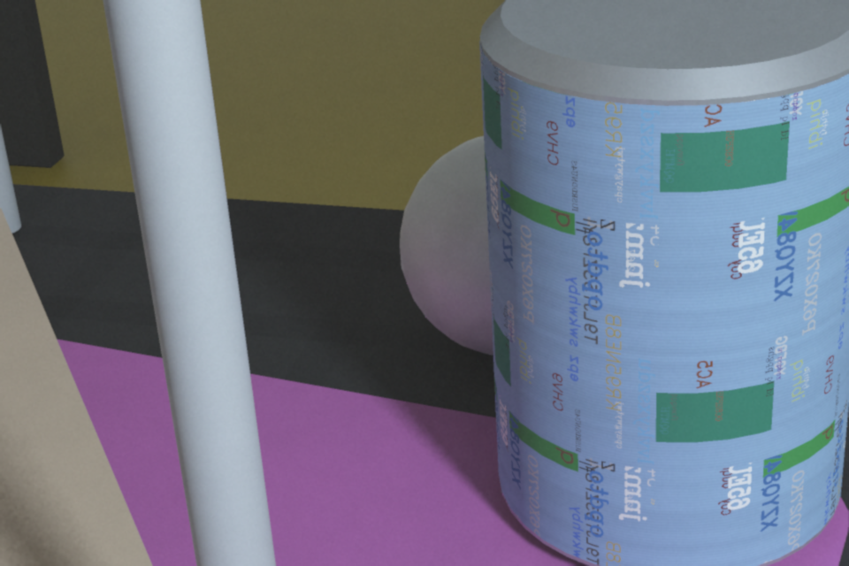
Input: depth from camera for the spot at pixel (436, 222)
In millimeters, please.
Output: around 362 millimetres
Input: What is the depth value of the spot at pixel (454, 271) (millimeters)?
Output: around 360 millimetres
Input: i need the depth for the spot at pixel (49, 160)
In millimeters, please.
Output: around 2142 millimetres
